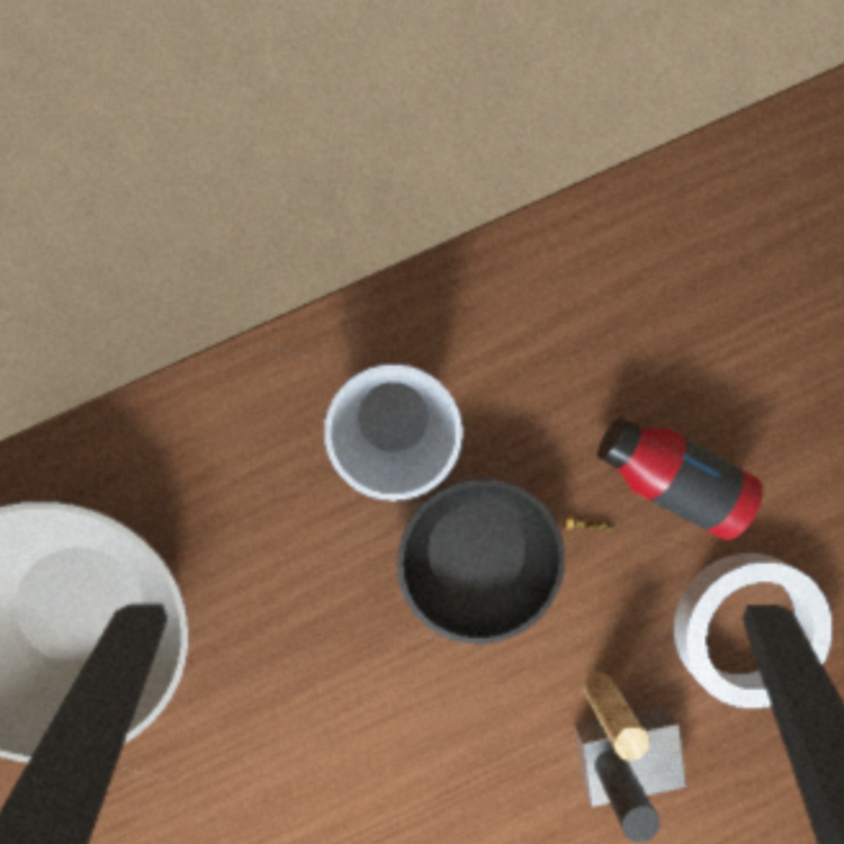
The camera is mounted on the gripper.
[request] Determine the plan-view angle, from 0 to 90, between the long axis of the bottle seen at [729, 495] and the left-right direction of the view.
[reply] 28°
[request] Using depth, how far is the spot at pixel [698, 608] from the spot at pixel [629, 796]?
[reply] 0.125 m
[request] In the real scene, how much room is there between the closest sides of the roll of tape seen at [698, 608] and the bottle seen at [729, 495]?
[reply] 0.023 m
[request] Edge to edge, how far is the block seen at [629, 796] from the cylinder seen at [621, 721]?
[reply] 0.014 m
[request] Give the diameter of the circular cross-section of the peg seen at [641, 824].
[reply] 0.023 m
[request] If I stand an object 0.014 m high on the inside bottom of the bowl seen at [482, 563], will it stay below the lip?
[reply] Yes
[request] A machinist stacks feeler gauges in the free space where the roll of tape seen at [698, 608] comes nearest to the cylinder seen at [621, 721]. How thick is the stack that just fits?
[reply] 0.050 m
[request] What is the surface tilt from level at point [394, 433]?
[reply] 1°
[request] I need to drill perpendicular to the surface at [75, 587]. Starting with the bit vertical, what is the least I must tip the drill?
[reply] 0°
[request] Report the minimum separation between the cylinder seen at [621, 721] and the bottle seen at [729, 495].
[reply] 0.121 m
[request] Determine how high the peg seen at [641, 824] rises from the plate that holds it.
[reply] 0.063 m
